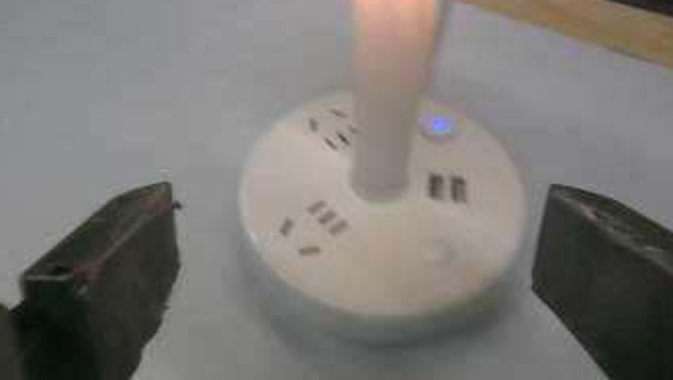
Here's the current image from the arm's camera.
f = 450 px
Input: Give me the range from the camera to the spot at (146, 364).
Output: I'd estimate 166 millimetres.
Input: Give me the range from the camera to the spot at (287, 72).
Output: I'd estimate 272 millimetres.
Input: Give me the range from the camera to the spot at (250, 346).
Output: I'd estimate 171 millimetres.
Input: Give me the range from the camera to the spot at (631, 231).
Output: I'd estimate 76 millimetres.
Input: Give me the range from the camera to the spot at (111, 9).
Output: I'd estimate 318 millimetres.
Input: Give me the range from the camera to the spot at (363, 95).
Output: I'd estimate 141 millimetres.
